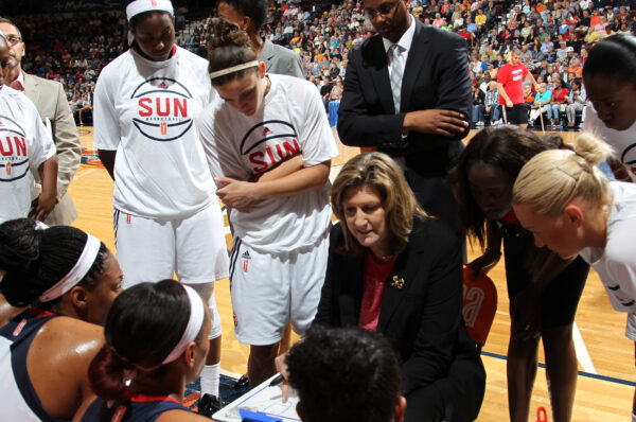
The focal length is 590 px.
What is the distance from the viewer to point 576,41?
49.7 feet

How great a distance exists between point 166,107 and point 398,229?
1.40 m

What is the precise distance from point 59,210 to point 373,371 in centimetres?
278

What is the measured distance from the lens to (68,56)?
28.5 metres

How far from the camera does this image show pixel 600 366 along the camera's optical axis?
11.4 ft

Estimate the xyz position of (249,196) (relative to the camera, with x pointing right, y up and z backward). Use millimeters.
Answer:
(-305, 64, -2629)

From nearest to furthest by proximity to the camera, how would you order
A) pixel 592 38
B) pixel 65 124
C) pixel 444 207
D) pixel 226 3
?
pixel 444 207
pixel 226 3
pixel 65 124
pixel 592 38

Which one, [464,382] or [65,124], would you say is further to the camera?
[65,124]

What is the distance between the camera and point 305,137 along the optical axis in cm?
267

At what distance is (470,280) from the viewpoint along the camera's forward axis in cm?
254

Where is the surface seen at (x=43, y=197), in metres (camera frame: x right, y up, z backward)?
(-1.49, 0.07, -3.20)

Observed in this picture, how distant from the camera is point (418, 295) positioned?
2182 mm

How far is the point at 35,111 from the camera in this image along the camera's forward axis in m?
3.22

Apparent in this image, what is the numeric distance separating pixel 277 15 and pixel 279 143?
24706 millimetres

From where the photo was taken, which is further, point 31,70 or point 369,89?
point 31,70

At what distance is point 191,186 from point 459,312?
1490 millimetres

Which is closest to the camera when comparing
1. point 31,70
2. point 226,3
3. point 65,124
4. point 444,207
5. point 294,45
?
point 444,207

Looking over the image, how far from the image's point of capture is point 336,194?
2271 mm

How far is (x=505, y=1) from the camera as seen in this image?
18859 millimetres

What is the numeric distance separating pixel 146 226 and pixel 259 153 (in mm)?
736

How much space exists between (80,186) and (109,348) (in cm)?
891

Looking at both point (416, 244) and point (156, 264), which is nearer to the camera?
point (416, 244)

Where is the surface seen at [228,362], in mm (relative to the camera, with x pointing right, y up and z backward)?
(-581, -979, -3816)
